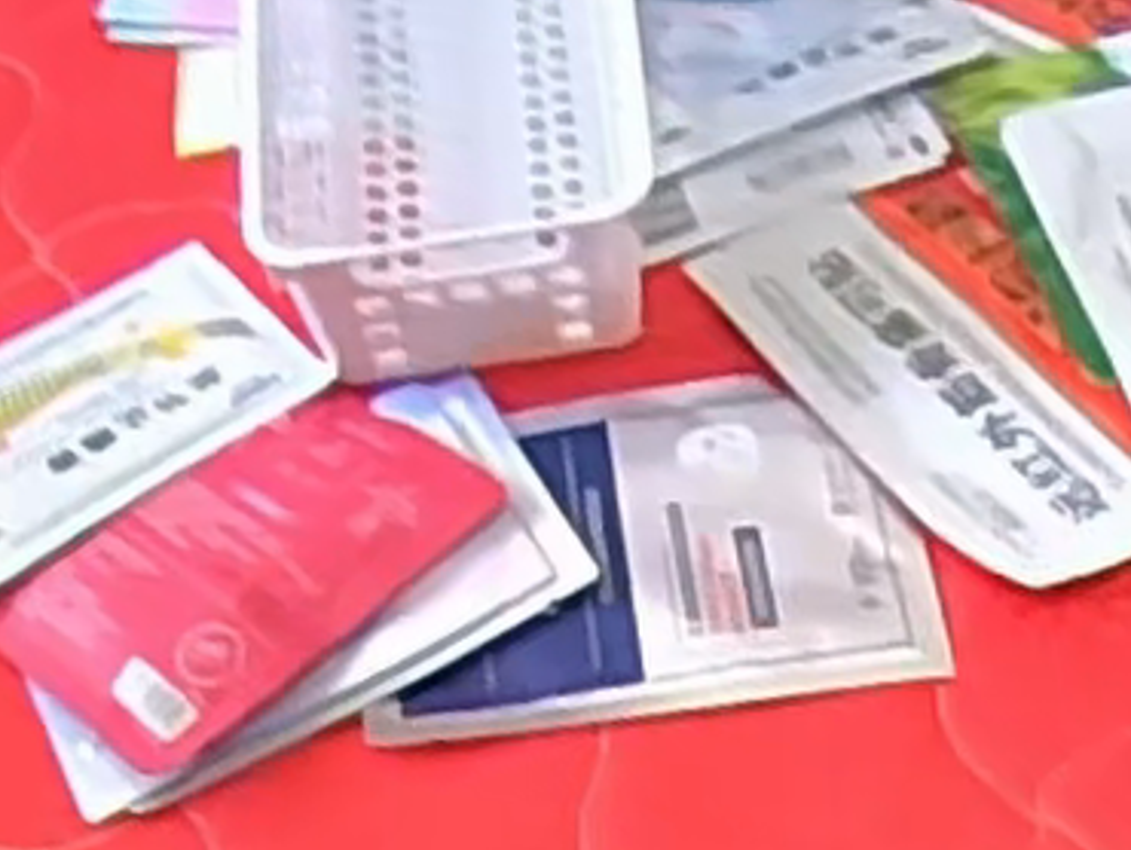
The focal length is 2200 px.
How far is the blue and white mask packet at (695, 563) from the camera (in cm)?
66.7
